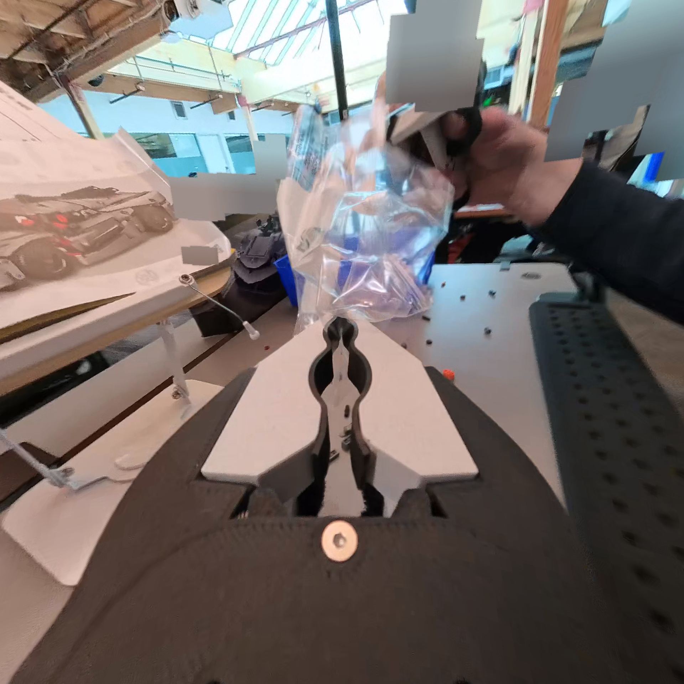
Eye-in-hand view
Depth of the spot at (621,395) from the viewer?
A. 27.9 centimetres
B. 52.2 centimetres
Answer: A.
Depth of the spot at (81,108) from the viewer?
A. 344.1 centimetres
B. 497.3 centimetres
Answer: B.
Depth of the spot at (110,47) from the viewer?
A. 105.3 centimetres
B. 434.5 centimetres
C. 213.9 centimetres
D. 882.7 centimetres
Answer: B.
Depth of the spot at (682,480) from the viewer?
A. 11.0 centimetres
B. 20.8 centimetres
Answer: B.
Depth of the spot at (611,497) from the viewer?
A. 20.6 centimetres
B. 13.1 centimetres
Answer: A.
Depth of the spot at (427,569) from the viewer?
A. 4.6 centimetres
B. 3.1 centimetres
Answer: A.
